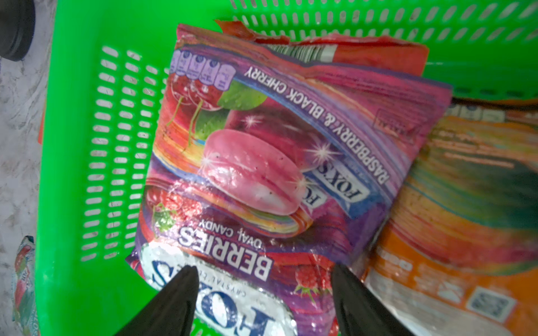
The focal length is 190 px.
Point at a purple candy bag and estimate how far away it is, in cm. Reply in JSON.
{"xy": [261, 146], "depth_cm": 8.1}
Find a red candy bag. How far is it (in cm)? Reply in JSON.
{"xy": [378, 55], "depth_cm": 8.7}
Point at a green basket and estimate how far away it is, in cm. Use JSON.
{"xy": [72, 146], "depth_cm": 10.4}
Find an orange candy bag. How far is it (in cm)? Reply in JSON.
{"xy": [466, 203], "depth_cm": 7.3}
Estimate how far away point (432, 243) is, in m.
0.077
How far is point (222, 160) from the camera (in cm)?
8.6
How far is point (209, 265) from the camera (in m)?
0.098
